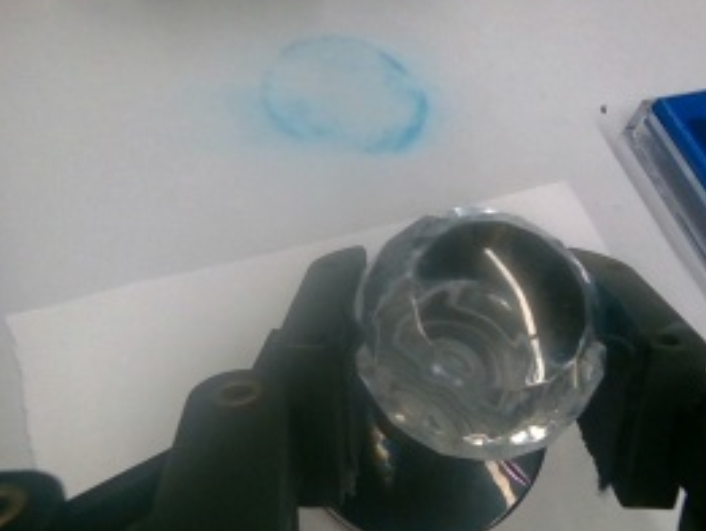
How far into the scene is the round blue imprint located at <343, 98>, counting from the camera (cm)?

17.2 centimetres

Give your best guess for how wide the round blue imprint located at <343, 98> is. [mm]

47 millimetres

